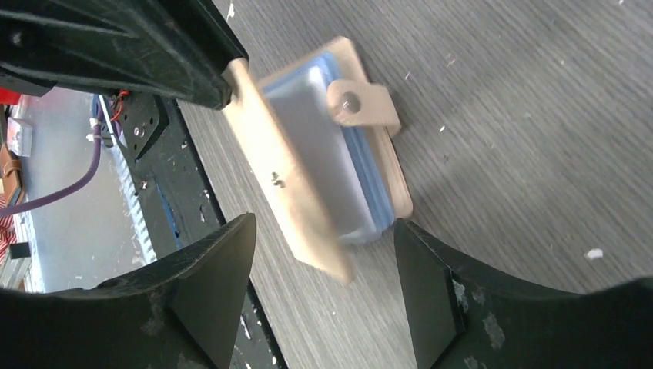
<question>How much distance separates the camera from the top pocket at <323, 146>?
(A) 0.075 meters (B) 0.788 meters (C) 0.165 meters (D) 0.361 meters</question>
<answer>C</answer>
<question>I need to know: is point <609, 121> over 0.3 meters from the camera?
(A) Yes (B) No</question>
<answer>B</answer>
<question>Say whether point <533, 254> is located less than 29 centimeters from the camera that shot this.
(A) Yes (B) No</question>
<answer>A</answer>
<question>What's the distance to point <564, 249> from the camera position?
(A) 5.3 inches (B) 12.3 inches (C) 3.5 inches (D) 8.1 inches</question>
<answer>A</answer>
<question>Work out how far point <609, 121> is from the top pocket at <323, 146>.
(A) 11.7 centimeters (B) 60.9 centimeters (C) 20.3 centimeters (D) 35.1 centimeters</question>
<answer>A</answer>
